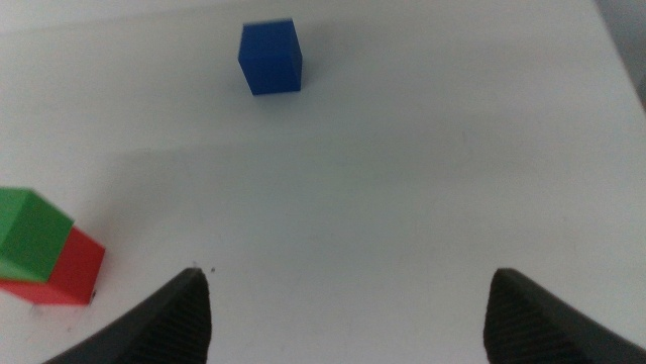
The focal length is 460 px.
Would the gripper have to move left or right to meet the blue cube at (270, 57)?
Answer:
left
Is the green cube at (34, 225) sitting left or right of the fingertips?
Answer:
left
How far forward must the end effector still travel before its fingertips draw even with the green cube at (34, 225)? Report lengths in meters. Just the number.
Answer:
0.187
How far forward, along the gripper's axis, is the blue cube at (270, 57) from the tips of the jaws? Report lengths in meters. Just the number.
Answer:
0.345
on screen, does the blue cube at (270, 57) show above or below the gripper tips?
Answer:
above
